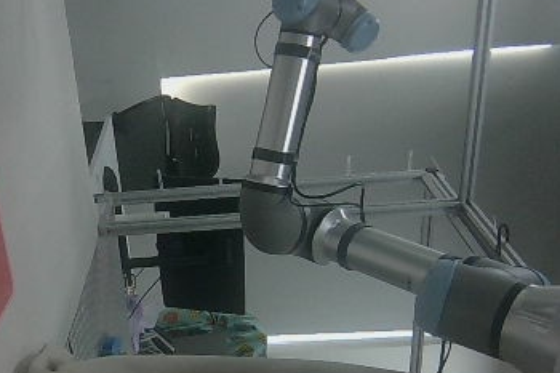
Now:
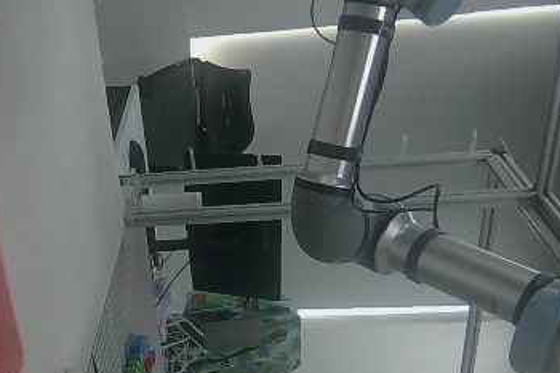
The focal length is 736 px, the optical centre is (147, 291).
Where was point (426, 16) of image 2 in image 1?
[349, 44]
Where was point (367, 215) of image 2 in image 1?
[303, 210]
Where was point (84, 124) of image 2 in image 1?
[61, 138]
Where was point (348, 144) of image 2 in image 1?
[285, 150]
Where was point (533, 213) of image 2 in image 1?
[458, 220]
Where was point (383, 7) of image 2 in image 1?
[310, 35]
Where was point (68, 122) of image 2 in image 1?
[47, 133]
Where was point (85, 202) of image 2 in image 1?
[62, 205]
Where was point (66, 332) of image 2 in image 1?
[45, 311]
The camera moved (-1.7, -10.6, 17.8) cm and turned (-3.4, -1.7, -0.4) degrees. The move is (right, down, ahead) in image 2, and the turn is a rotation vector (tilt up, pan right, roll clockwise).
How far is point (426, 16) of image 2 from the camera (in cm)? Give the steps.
Match in image 1: (349, 44)
Lens distortion: small
With the camera's turn undone = (349, 44) rotated by (3.4, 1.7, 0.4) degrees = (379, -7)
Disparity in x = 379 - 426 = -47 px
Pixels from centre = 379 - 147 = 232 px
Depth = (focal length × move right - pixels from centre × move ahead) / disparity = (736 × (-1.7) - 232 × 17.8) / (-47) = (-1251.2 - 4129.6) / (-47) = -5380.8 / (-47) = 114.5 cm
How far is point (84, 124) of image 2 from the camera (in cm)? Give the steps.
Match in image 1: (61, 138)
Lens distortion: small
With the camera's turn undone = (61, 138) rotated by (3.4, 1.7, 0.4) degrees = (83, 92)
Disparity in y = 92 - 124 = -32 px
Pixels from centre = 92 - 291 = -199 px
Depth = (focal length × move down - pixels from centre × move ahead) / disparity = (736 × (-10.6) - (-199) × 17.8) / (-32) = (-7801.6 - (-3542.2)) / (-32) = -4259.4 / (-32) = 133.1 cm
